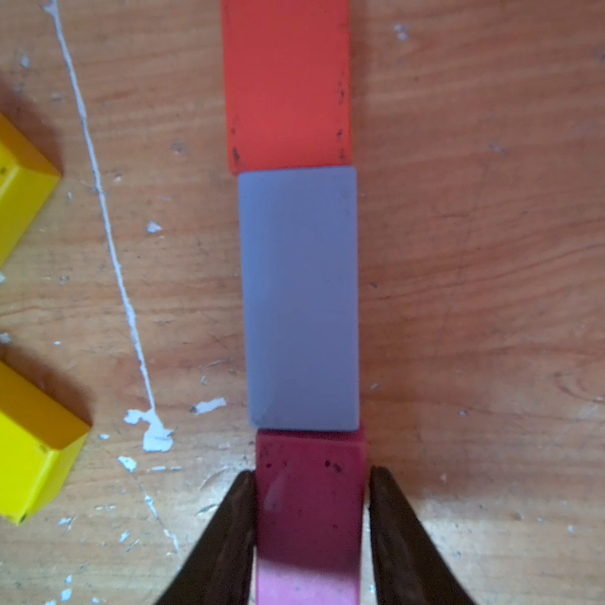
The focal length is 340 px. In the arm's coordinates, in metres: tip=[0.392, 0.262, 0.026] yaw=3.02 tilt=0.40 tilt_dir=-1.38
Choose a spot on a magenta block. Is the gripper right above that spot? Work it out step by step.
Magenta block: pixel (311, 524)
Going straight down, the gripper lands at: (317, 488)
Error right in the picture ≈ 0.000 m
Error up in the picture ≈ -0.002 m
Picture right, in the arm's axes = (cos(yaw), sin(yaw)) = (cos(3.02), sin(3.02)) = (-0.993, 0.121)
Picture up, in the arm's axes = (-sin(yaw), cos(yaw)) = (-0.121, -0.993)
Move = error right · picture right + error up · picture up = 0.000 · (-0.993, 0.121) + (-0.002) · (-0.121, -0.993) = (0.000, 0.002) m
New position = tip + move = (0.392, 0.262) + (0.000, 0.002) = (0.392, 0.264) m
Length of the move = √(0.000² + 0.002²) = 0.002 m
Lined up (within 0.02 m)? 0.002 < 0.02, so yes
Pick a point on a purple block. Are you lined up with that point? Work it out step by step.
Purple block: pixel (299, 298)
Going straight down, the gripper lands at: (317, 488)
Error right in the picture ≈ -0.003 m
Error up in the picture ≈ 0.051 m
Picture right, in the arm's axes = (cos(yaw), sin(yaw)) = (cos(3.02), sin(3.02)) = (-0.993, 0.121)
Picture up, in the arm's axes = (-sin(yaw), cos(yaw)) = (-0.121, -0.993)
Move = error right · picture right + error up · picture up = -0.003 · (-0.993, 0.121) + 0.051 · (-0.121, -0.993) = (-0.003, -0.051) m
New position = tip + move = (0.392, 0.262) + (-0.003, -0.051) = (0.389, 0.211) m
Length of the move = √((-0.003)² + (-0.051)²) = 0.051 m
Lined up (within 0.02 m)? 0.051 ≥ 0.02, so no
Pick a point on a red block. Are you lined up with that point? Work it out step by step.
Red block: pixel (287, 83)
Going straight down, the gripper lands at: (317, 488)
Error right in the picture ≈ -0.007 m
Error up in the picture ≈ 0.098 m
Picture right, in the arm's axes = (cos(yaw), sin(yaw)) = (cos(3.02), sin(3.02)) = (-0.993, 0.121)
Picture up, in the arm's axes = (-sin(yaw), cos(yaw)) = (-0.121, -0.993)
Move = error right · picture right + error up · picture up = -0.007 · (-0.993, 0.121) + 0.098 · (-0.121, -0.993) = (-0.005, -0.098) m
New position = tip + move = (0.392, 0.262) + (-0.005, -0.098) = (0.387, 0.164) m
Length of the move = √((-0.005)² + (-0.098)²) = 0.098 m
Lined up (within 0.02 m)? 0.098 ≥ 0.02, so no
